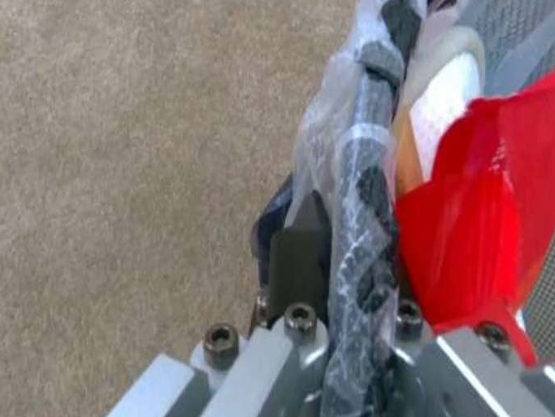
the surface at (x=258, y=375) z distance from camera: 0.080 metres
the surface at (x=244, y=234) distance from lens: 0.435 metres
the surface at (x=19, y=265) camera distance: 0.390 metres
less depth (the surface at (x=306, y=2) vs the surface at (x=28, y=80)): the surface at (x=28, y=80)
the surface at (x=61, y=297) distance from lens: 0.389 metres
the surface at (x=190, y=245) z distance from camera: 0.423 metres
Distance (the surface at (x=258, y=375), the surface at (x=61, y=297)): 0.374 metres
